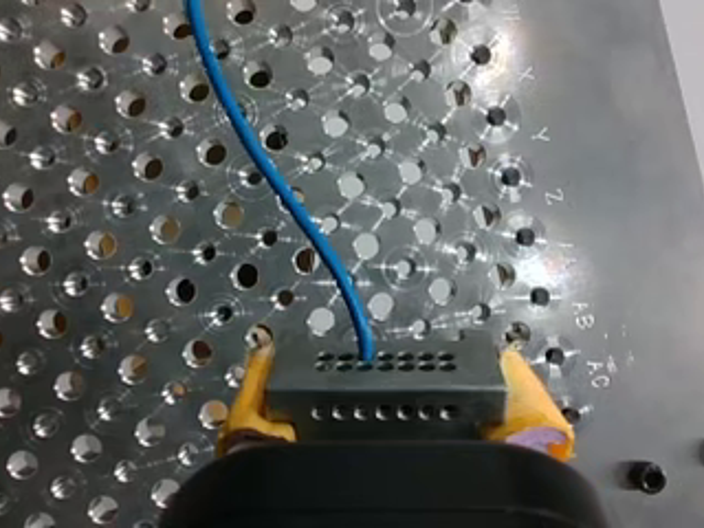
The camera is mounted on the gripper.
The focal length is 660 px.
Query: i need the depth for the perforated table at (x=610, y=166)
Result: Roughly 21.5 centimeters.
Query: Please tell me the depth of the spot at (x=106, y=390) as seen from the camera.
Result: Roughly 20.8 centimeters.
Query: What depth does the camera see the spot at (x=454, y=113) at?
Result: Roughly 21.3 centimeters.
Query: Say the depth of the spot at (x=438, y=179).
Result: Roughly 21.2 centimeters.
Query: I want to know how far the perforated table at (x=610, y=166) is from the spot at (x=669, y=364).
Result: Roughly 6.8 centimeters.
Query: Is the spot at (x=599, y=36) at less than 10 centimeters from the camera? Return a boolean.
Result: False
